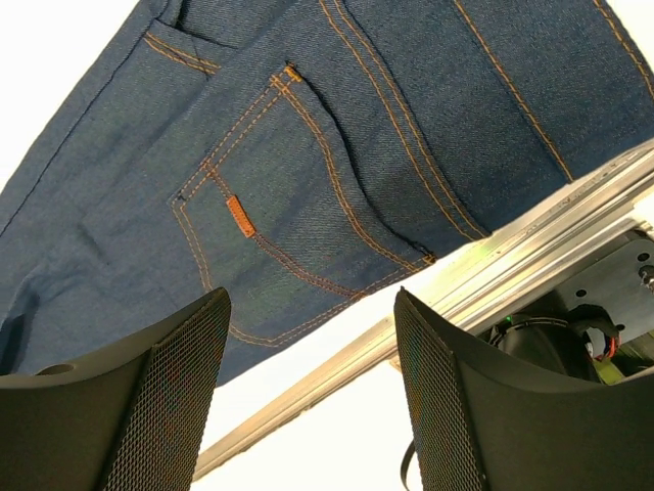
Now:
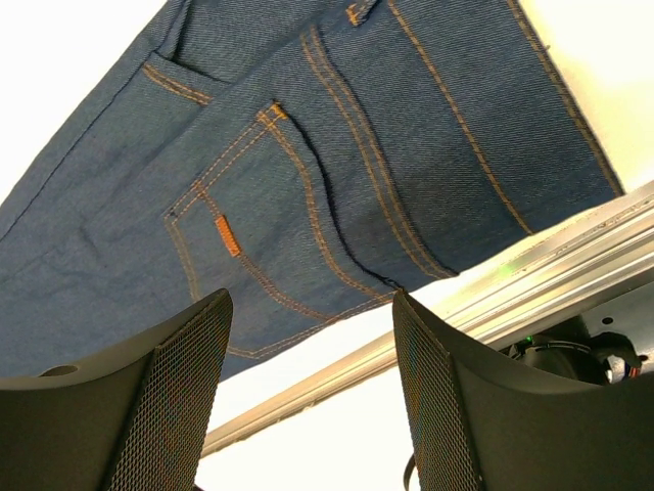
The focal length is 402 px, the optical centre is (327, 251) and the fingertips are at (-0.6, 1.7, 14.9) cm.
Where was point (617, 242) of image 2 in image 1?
[584, 215]
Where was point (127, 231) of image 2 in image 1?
[131, 222]
